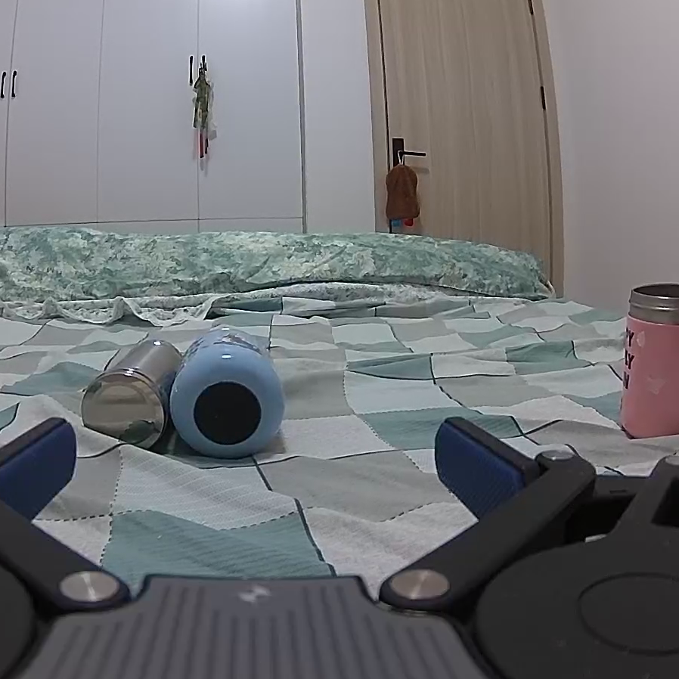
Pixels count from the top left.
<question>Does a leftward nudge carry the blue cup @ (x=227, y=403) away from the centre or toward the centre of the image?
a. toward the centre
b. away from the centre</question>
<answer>b.</answer>
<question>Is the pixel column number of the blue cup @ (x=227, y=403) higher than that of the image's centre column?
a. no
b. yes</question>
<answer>a.</answer>
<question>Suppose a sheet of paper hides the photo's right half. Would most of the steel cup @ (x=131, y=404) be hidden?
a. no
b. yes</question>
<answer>a.</answer>
